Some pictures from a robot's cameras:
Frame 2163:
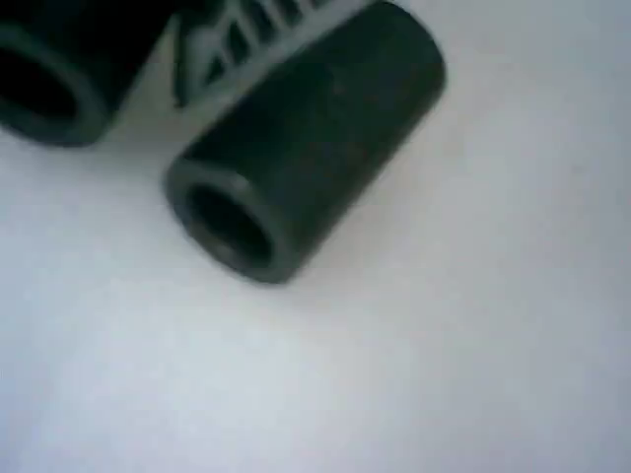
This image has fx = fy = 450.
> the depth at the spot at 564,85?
Approximately 0.096 meters.
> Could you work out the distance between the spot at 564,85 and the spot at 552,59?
Approximately 0.006 meters.
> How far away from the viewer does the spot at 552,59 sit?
Approximately 0.095 meters.
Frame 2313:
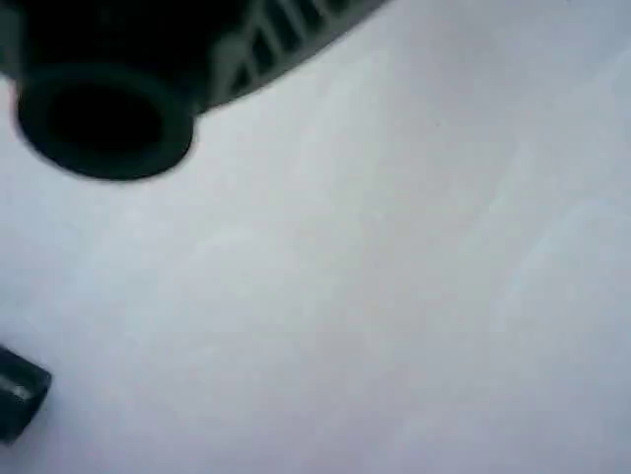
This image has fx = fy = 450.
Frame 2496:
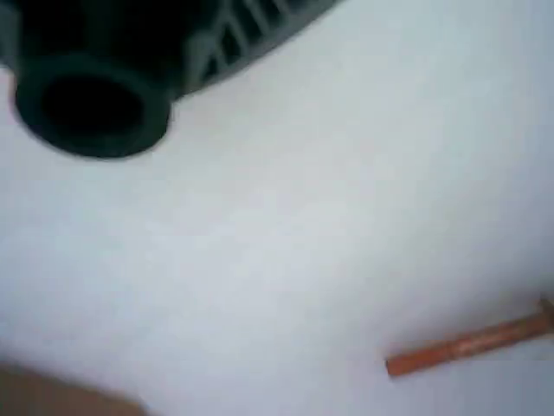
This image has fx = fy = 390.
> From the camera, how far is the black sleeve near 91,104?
Approximately 0.078 meters.
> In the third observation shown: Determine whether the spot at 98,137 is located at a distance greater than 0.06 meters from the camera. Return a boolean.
True
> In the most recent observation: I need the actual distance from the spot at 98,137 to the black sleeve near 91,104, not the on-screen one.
Approximately 0.007 meters.
